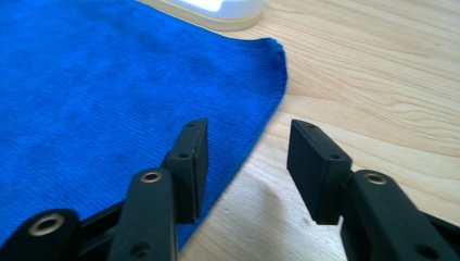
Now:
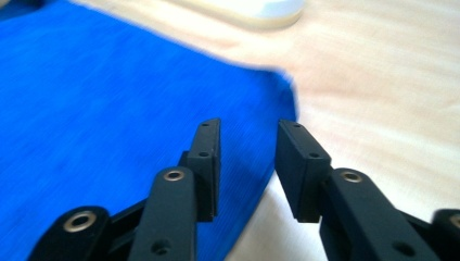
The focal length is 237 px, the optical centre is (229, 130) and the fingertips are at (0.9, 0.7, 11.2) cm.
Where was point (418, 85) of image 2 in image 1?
[367, 87]
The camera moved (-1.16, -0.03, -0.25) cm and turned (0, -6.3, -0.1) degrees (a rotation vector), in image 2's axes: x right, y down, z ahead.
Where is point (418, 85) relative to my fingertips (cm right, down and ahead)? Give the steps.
Same point in image 1: (367, 87)
Lens distortion: small, but the point shifts too little to triangulate reliably
Estimated depth ≈ 16.2 cm
Right of the camera ≈ 13.1 cm
Down from the camera ≈ -3.1 cm
From the fingertips = (right, down, depth) - fingertips = (13.1, -3.1, 16.2) - (0.9, 0.7, 11.2) = (12.2, -3.8, 5.0) cm
Between the fingers? no
